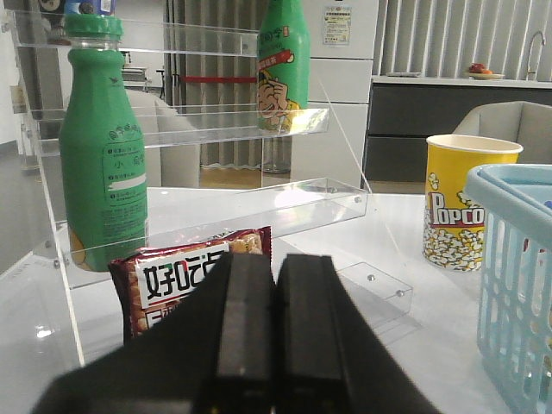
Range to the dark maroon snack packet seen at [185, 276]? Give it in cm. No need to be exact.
34 cm
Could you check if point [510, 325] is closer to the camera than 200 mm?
Nope
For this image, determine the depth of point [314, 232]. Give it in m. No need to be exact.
0.73 m
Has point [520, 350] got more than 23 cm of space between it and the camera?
Yep
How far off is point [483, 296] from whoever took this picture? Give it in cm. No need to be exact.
40 cm
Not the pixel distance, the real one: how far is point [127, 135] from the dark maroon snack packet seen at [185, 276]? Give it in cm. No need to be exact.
12 cm
